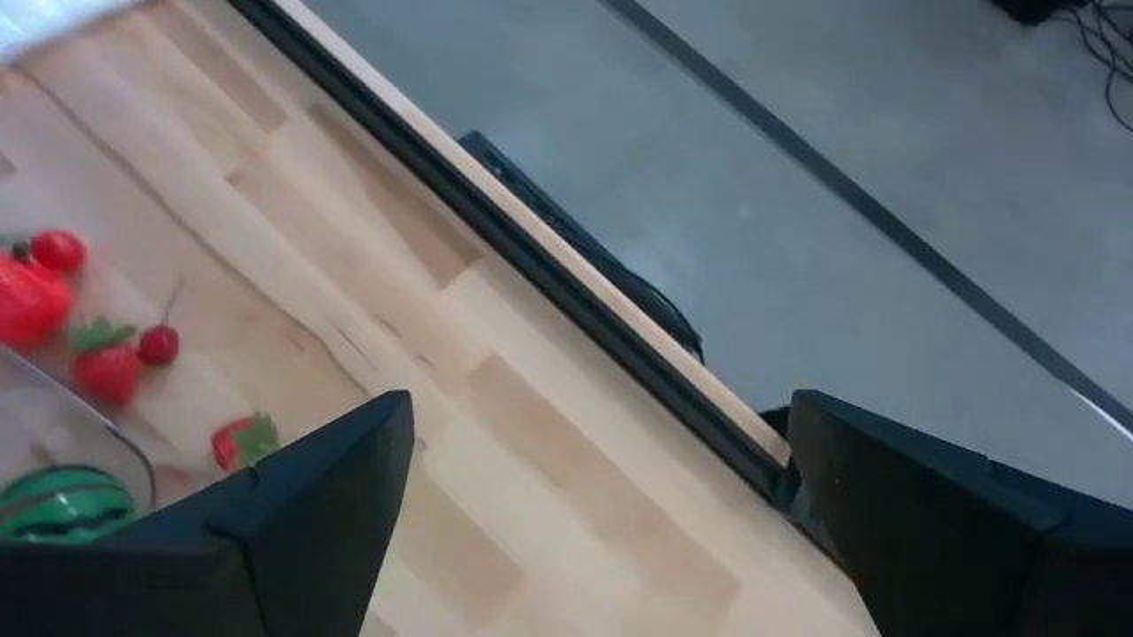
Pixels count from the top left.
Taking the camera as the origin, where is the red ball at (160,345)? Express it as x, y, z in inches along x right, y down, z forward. [-9.5, 0.7, 13.4]
